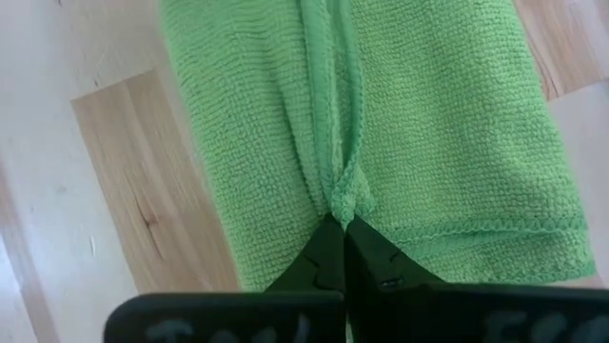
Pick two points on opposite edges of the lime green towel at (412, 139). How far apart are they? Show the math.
Actual size ≈ 12.7 cm
Opposite edges: (196, 146), (557, 136)
Apparent size = √((557 - 196)² + (146 - 136)²) = 361 px
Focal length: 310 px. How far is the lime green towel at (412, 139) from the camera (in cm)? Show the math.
Distance from the camera = focal length · actual size / apparent size = 310 · 12.7 / 361 = 10.9 cm
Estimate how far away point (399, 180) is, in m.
0.113
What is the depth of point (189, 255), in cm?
12.4
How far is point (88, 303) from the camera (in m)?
0.123
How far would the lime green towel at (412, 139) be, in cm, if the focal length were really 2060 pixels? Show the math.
Distance from the camera = focal length · actual size / apparent size = 2060 · 12.7 / 361 = 72.5 cm
